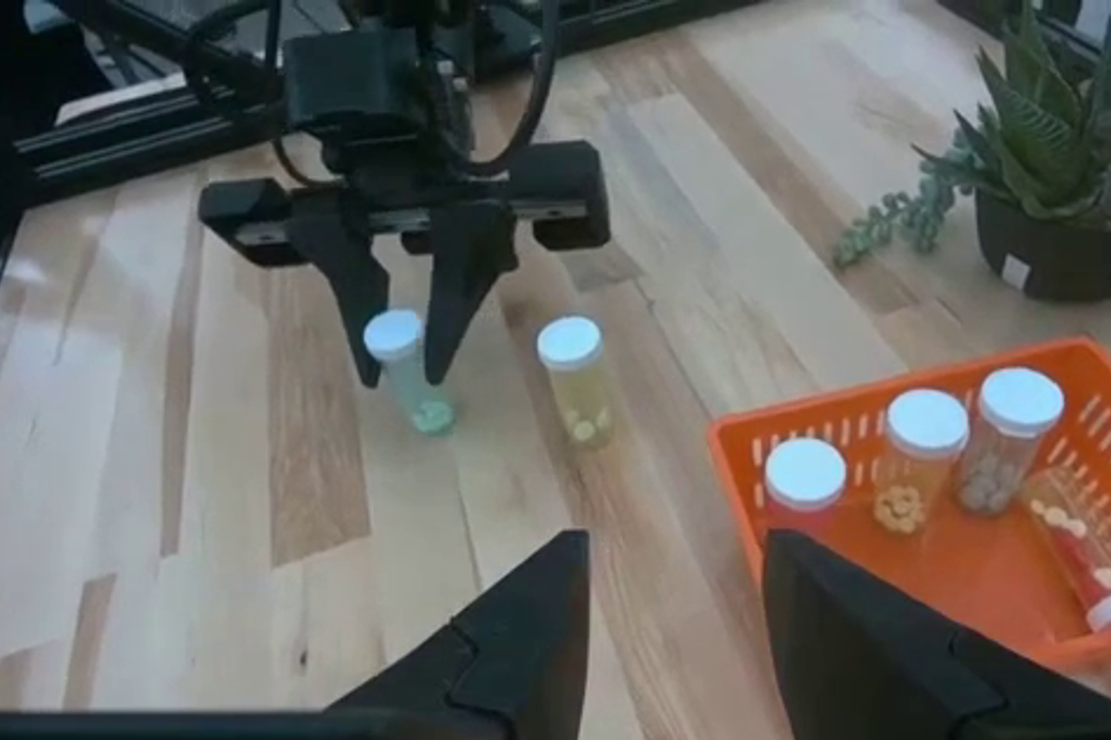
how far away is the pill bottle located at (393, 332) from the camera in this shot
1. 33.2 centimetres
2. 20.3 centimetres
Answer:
1
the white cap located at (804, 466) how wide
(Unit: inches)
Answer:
1.0 inches
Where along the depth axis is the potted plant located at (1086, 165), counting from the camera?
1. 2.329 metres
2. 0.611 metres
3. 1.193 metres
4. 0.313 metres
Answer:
4
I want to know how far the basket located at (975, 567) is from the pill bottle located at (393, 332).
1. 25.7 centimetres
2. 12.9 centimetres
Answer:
1
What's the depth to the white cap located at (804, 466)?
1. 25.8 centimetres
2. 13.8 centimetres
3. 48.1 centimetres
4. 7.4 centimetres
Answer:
1
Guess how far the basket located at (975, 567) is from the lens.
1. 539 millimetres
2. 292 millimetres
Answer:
2
